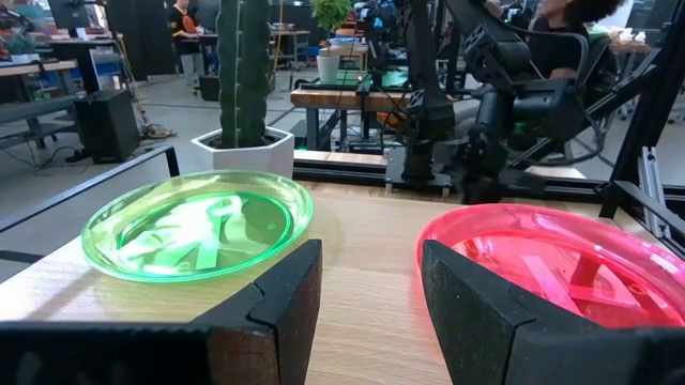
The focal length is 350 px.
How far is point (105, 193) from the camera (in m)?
2.67
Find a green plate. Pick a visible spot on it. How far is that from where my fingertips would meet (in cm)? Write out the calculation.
Where the fingertips would meet: pixel (377, 255), depth ≈ 11.0 cm
Green plate: pixel (198, 227), depth ≈ 27.4 cm
Forward = object depth - fingertip depth = 27.4 - 11.0 = 16.4 cm
Right of the fingertips ≈ -12.6 cm
Down from the fingertips ≈ 0.6 cm
Distance = √(forward² + right² + down²) = √(16.4² + (-12.6)² + 0.6²) = 20.7 cm
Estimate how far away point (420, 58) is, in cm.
60.8
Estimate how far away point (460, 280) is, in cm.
7.7
